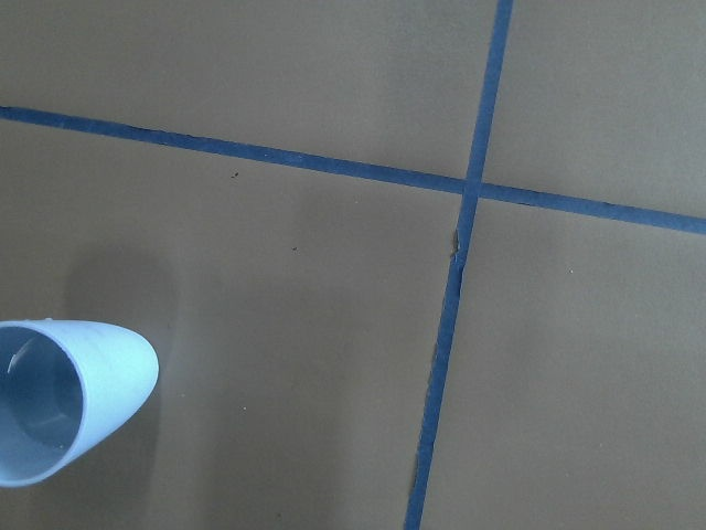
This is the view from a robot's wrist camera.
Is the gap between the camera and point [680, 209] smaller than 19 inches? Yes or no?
Yes.
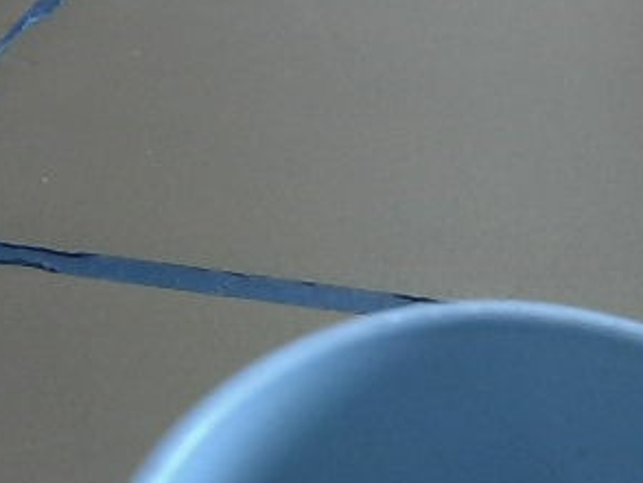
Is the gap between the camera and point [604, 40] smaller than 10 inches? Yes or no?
No.
